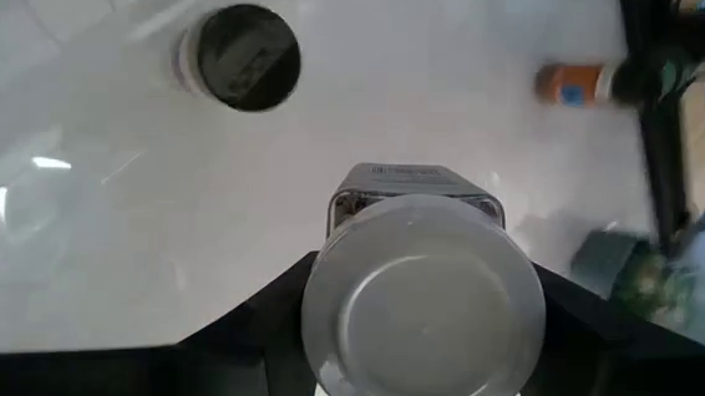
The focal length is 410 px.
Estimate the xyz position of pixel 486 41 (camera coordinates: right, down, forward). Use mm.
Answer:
(126, -147, 372)

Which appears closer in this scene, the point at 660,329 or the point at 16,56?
the point at 660,329

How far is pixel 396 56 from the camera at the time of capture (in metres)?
0.33

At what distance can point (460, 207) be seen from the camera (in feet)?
0.24

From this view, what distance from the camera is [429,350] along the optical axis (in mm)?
70

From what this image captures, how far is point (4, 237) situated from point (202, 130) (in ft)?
0.41

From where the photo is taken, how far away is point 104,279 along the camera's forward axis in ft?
0.89

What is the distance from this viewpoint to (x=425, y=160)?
37.0 cm

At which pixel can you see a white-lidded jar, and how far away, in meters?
(424, 301), 0.069 meters

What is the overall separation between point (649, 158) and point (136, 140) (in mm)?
645

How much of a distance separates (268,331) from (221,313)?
0.892 feet

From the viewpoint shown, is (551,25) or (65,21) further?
(551,25)

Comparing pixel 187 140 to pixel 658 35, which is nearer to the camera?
pixel 187 140

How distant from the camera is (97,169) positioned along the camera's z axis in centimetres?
25.4

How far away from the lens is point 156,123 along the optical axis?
0.26 meters

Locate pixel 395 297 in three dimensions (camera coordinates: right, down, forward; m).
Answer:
(0.008, 0.017, 0.070)

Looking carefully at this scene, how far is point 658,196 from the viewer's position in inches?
23.36
